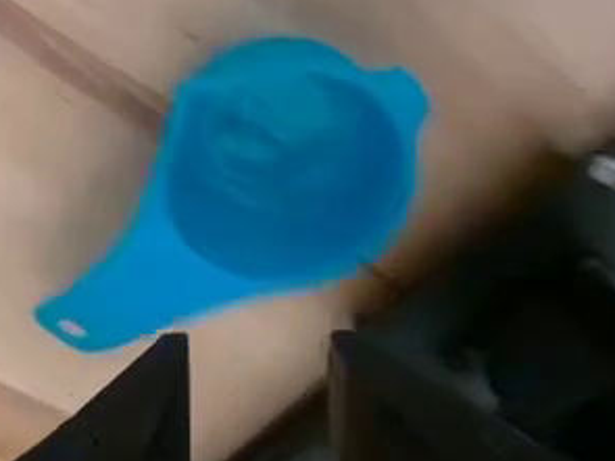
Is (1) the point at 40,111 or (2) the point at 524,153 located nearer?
(1) the point at 40,111

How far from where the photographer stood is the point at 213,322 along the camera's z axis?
0.843 feet

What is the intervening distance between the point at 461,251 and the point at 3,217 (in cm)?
16.1

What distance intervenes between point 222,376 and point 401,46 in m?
0.146

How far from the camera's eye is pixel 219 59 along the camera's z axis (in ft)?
0.637

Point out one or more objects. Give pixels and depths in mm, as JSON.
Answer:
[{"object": "light blue cup", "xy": [282, 176], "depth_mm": 207}]

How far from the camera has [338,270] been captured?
198mm

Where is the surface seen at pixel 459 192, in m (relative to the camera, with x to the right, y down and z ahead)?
(0.050, -0.013, 0.240)

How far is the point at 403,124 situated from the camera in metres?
0.181

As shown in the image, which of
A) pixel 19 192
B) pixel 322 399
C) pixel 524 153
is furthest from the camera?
pixel 322 399

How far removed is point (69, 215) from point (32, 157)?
25mm

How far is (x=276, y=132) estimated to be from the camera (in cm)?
20.2

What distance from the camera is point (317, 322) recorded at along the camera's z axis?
0.264 meters

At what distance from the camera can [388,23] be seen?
202 millimetres

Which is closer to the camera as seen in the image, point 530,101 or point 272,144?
point 272,144

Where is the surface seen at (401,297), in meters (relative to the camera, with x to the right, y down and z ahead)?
(0.033, 0.025, 0.257)

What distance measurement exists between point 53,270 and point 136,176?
0.165ft

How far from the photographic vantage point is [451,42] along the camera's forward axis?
0.209 metres
